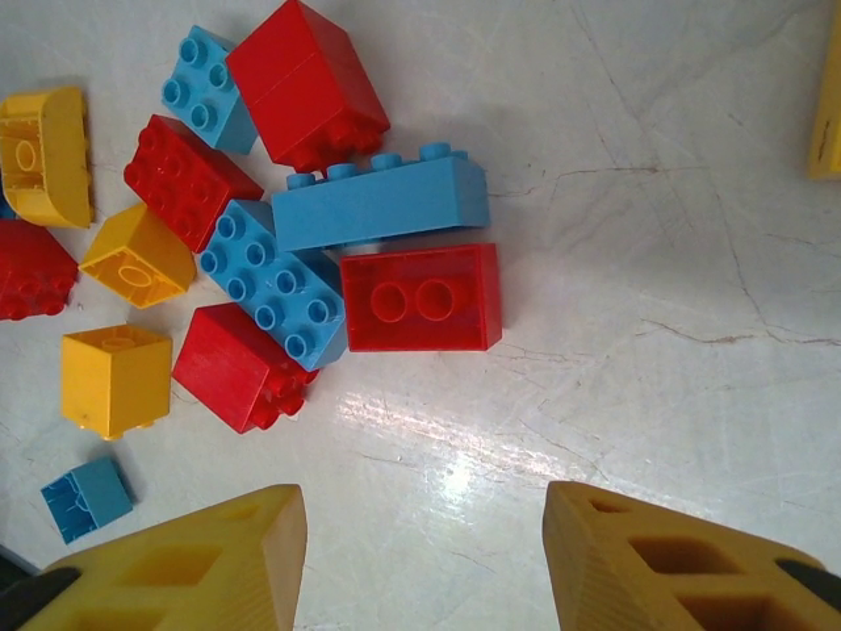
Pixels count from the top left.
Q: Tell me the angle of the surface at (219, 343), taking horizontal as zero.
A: 1 deg.
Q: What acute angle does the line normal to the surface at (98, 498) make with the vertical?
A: 90 deg.
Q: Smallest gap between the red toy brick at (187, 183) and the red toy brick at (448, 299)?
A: 2.1 inches.
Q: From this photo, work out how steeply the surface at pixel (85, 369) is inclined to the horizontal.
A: 1 deg.
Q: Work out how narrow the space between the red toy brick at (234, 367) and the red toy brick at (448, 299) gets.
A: 1.0 inches.
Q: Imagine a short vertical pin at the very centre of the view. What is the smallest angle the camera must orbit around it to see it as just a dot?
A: 25 deg.
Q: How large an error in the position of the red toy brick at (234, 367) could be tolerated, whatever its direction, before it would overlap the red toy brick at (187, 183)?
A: 0.9 inches.
